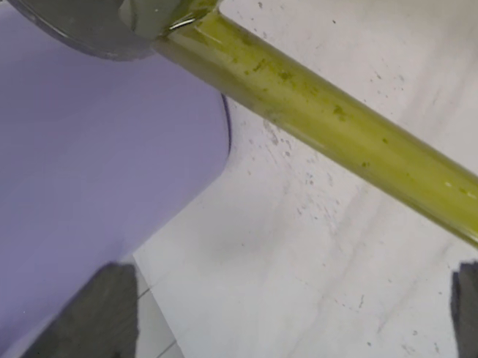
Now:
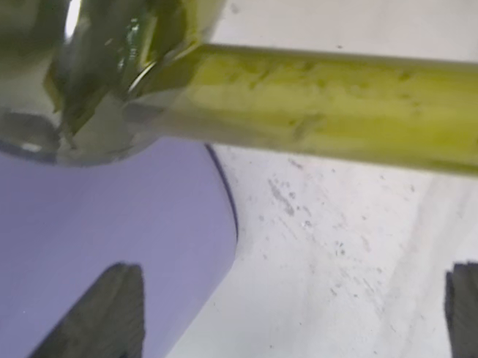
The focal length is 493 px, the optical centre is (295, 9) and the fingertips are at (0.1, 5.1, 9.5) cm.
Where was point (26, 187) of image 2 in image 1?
[70, 77]
